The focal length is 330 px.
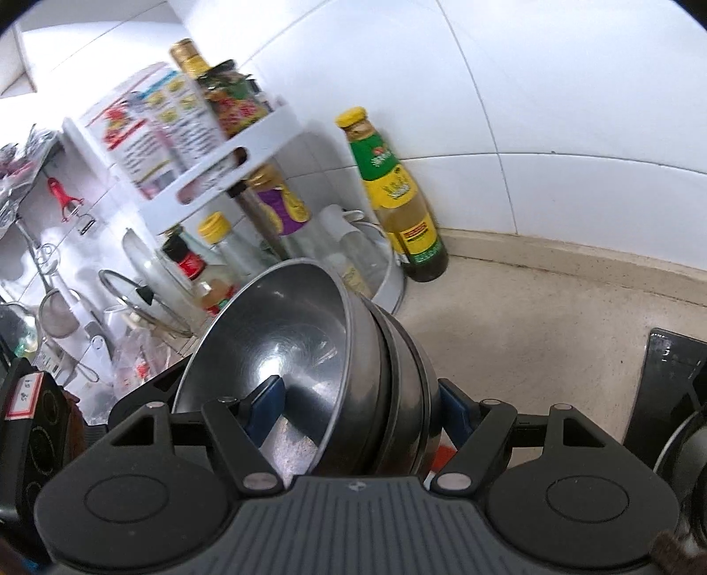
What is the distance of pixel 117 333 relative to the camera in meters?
0.62

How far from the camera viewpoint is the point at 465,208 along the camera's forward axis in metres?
0.43

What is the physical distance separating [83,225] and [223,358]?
0.80 meters

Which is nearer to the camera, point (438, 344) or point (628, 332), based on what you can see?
point (628, 332)

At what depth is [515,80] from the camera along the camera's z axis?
24.7 cm

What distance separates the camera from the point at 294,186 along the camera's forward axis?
0.65 m

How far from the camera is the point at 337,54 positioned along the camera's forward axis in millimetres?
339

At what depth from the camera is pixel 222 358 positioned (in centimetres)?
16.2

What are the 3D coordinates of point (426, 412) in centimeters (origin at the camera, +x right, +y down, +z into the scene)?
(2.2, 3.4, 10.0)

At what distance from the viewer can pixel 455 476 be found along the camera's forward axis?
57 millimetres

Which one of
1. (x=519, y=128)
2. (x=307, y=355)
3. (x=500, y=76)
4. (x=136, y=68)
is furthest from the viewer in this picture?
(x=136, y=68)

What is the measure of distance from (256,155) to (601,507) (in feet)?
1.18

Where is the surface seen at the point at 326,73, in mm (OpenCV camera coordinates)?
(-41, -324, 376)

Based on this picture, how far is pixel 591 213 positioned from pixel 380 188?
10.32 inches

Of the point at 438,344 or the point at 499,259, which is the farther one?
the point at 499,259

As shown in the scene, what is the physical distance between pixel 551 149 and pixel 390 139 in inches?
8.65

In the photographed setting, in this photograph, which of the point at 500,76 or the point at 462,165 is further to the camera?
the point at 462,165

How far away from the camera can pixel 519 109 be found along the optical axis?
10.63 inches

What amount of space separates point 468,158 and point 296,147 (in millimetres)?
328

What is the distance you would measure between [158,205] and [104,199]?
0.57 metres

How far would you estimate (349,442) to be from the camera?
3.14 inches

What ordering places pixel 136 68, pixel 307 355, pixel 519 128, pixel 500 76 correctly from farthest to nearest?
1. pixel 136 68
2. pixel 519 128
3. pixel 500 76
4. pixel 307 355

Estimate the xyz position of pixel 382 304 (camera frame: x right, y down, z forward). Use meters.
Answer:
(0.035, -0.002, 0.439)
